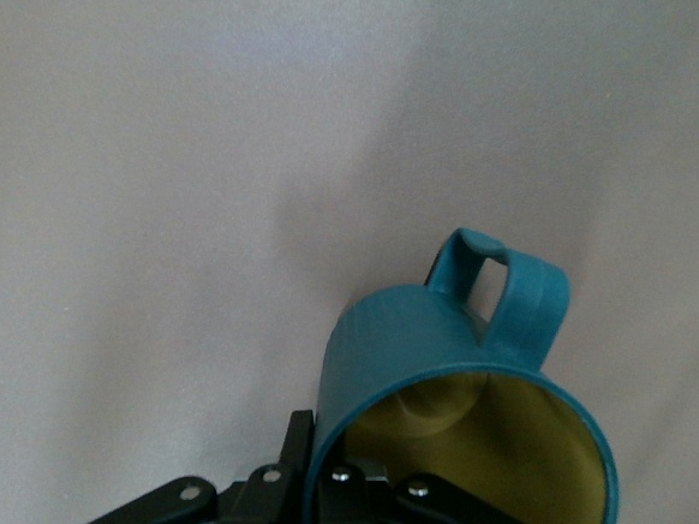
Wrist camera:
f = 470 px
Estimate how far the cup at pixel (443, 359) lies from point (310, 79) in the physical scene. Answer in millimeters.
123 mm
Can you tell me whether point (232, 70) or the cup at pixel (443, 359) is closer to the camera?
the cup at pixel (443, 359)
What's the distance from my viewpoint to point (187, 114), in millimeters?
181 mm
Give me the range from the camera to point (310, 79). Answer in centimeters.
18.0 cm
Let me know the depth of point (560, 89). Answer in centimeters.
18.3 cm
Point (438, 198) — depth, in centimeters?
19.3 cm
